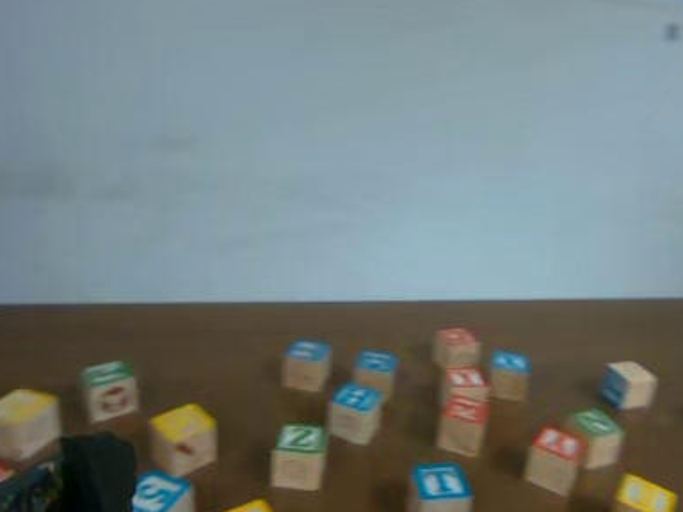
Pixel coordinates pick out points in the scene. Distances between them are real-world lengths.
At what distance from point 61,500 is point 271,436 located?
370mm

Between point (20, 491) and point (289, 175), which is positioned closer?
point (20, 491)

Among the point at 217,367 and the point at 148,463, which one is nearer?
the point at 148,463

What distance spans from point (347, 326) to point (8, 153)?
354 millimetres

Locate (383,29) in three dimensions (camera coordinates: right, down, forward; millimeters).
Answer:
(43, -225, 570)

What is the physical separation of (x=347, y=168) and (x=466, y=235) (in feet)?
0.532

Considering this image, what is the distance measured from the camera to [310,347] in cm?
50.3

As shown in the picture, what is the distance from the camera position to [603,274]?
0.710 m

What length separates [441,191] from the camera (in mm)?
638

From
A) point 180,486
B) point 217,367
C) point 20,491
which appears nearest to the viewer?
point 20,491

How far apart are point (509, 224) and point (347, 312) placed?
0.216m

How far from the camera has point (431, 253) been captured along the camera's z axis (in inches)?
26.07

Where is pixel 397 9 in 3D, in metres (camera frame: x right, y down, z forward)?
(0.056, -0.243, 0.566)

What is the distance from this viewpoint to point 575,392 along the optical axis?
1.678 feet

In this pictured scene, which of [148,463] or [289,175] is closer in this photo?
[148,463]

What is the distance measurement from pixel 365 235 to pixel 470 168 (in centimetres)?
13.9

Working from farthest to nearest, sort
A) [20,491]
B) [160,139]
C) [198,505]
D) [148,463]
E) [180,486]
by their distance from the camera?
1. [160,139]
2. [148,463]
3. [198,505]
4. [180,486]
5. [20,491]

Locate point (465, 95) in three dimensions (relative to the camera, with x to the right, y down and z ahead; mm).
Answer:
(133, -172, 604)

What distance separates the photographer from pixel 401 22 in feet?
1.870

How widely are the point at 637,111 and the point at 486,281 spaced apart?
10.60 inches

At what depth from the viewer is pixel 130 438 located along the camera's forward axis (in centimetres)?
43.1

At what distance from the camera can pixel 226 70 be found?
1.854 feet

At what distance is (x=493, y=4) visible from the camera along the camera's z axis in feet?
1.888
